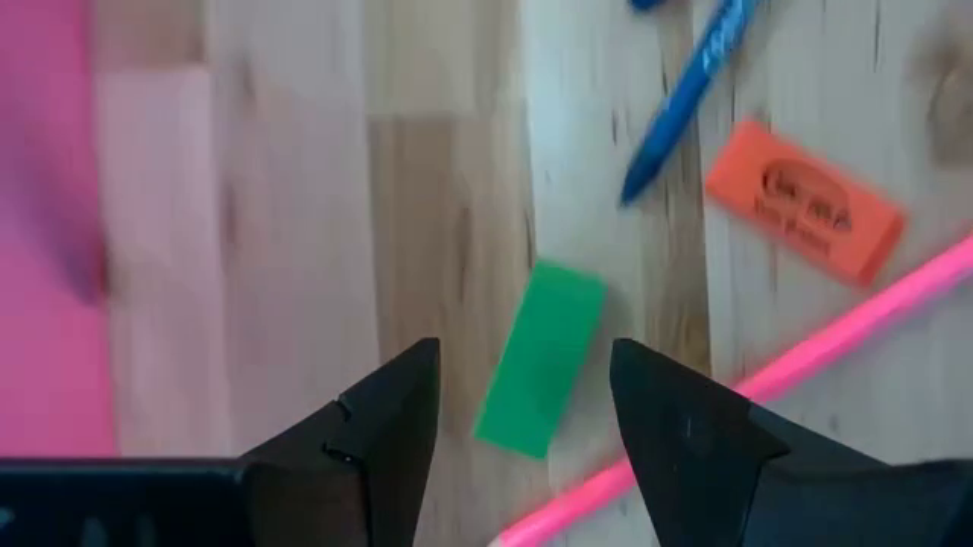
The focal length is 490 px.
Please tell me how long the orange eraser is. 4.9 cm
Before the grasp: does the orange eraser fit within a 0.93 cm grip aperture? No
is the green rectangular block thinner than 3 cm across Yes
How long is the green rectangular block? 4.9 cm
